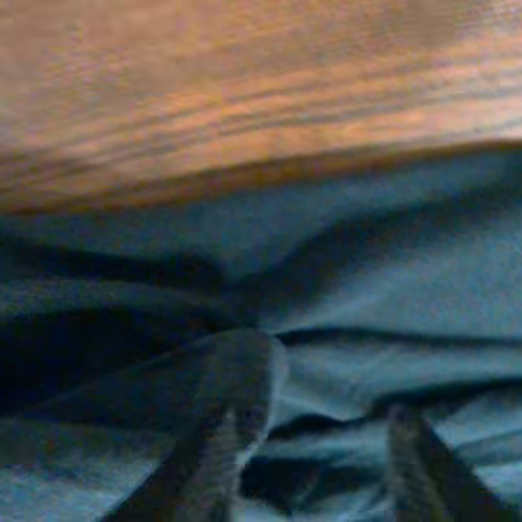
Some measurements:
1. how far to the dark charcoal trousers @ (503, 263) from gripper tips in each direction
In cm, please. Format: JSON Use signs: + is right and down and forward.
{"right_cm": 6.3, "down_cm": -0.3, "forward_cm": 6.9}
